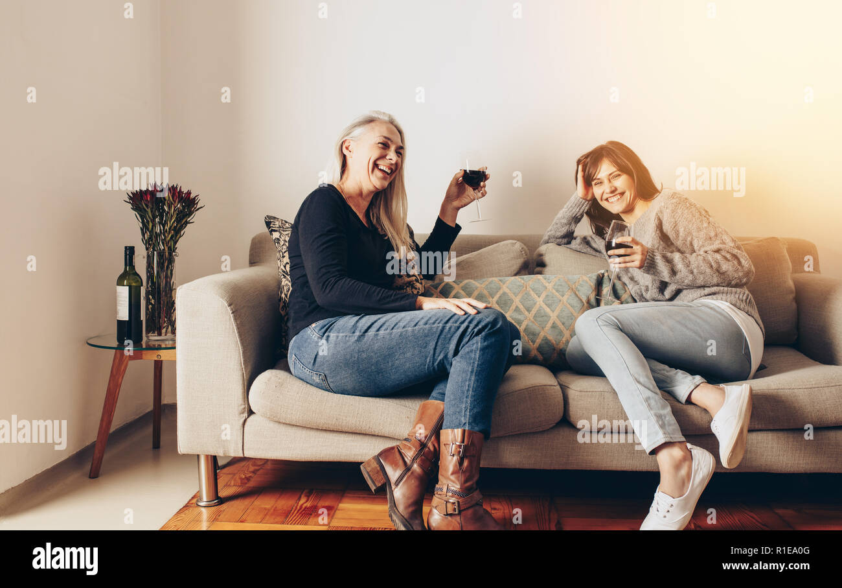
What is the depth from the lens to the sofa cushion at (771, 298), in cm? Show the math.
Edge pixels: (761, 237), (784, 345)
Physical size across the view: about 35.6 cm
Apparent size = sqrt((784 - 761)^2 + (345 - 237)^2) = 110 px
Focal length: about 590 px
Depth = focal length * physical size / apparent size = 590 * 35.6 / 110 = 190.9 cm
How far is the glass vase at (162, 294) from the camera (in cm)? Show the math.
Edge pixels: (161, 251), (159, 339)
Physical size across the view: about 28.9 cm
Apparent size = sqrt((161 - 159)^2 + (339 - 251)^2) = 88 px
Depth = focal length * physical size / apparent size = 590 * 28.9 / 88 = 193.8 cm
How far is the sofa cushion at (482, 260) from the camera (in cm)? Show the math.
Edge pixels: (435, 278), (528, 269)
Physical size across the view: about 31.8 cm
Apparent size = sqrt((528 - 435)^2 + (278 - 269)^2) = 93 px
Depth = focal length * physical size / apparent size = 590 * 31.8 / 93 = 201.7 cm
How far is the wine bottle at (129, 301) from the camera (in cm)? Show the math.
Edge pixels: (130, 245), (130, 341)
Physical size across the view: about 29.8 cm
Apparent size = 341 - 245 = 96 px
Depth = focal length * physical size / apparent size = 590 * 29.8 / 96 = 183.1 cm
